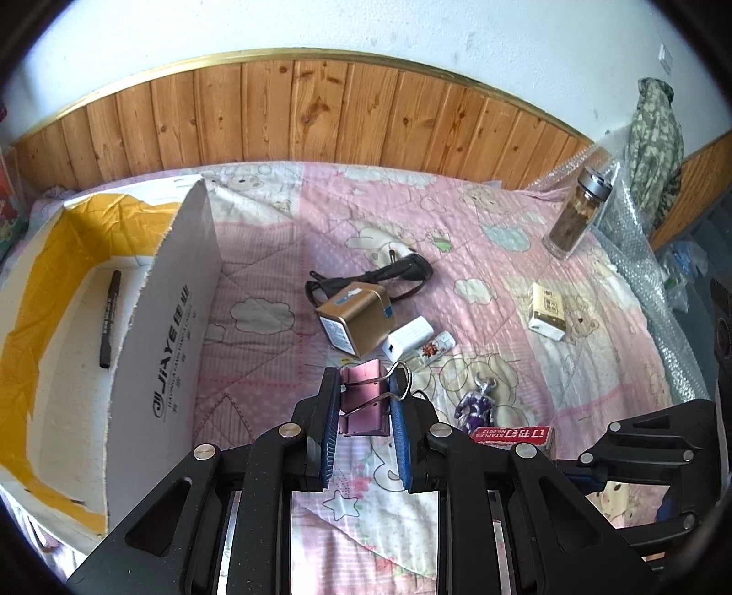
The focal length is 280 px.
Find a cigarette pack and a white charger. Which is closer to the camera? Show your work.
Cigarette pack: pixel (546, 311), depth: about 30.4 cm
White charger: pixel (409, 338), depth: about 25.0 cm
Comparison: 25.0 < 30.4
Answer: white charger
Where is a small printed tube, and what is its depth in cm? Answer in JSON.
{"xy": [435, 347], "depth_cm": 26.8}
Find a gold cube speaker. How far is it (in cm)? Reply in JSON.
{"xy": [357, 320], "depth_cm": 22.7}
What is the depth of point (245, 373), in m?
0.231
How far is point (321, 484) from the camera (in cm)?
6.6
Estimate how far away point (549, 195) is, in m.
0.561
